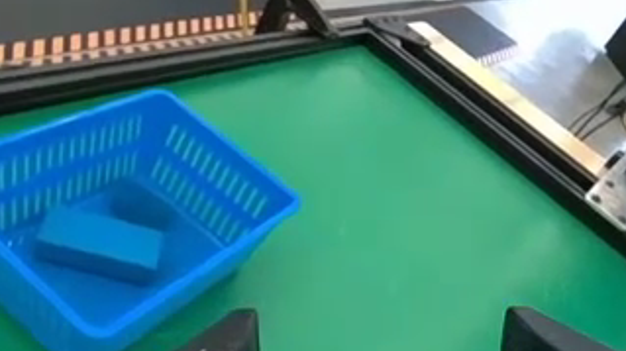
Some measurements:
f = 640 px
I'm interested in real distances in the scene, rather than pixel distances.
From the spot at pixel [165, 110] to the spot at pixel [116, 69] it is 10.0 centimeters.
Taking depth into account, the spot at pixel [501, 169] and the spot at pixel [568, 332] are 55.3 centimeters apart.
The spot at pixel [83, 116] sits 33.7 centimeters from the camera.
